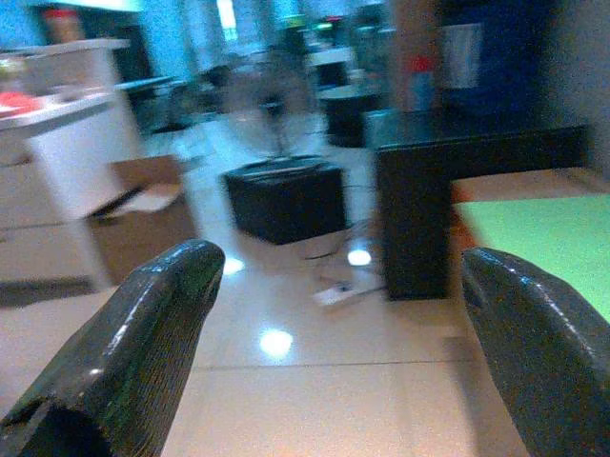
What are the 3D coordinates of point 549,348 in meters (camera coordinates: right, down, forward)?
(0.043, 0.021, 0.069)

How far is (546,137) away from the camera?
3.072 feet

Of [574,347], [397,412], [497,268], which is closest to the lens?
[574,347]

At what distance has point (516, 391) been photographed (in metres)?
0.077

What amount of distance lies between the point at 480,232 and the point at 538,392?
564 mm

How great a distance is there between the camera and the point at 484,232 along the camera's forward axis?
1.926 ft

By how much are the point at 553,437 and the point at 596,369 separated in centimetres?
1.5

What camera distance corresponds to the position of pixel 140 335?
0.212ft

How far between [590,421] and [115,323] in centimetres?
7.9

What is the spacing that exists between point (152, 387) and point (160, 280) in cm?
2.0

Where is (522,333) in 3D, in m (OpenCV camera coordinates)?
(0.041, 0.020, 0.075)

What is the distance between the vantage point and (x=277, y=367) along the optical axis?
1.041 m

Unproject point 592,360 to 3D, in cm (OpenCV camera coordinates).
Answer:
(4.5, 2.1, 6.2)

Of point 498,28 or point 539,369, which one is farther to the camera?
point 498,28

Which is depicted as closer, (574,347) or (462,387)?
(574,347)

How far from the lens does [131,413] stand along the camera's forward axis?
6.0cm

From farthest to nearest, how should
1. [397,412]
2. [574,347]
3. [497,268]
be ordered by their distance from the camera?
[397,412] → [497,268] → [574,347]

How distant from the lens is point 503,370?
81 millimetres

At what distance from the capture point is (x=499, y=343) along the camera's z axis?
8.2 centimetres

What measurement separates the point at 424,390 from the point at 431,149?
1.913ft

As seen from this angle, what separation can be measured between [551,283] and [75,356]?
0.085 metres

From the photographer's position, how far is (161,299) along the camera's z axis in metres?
0.072

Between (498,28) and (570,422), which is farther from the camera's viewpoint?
(498,28)
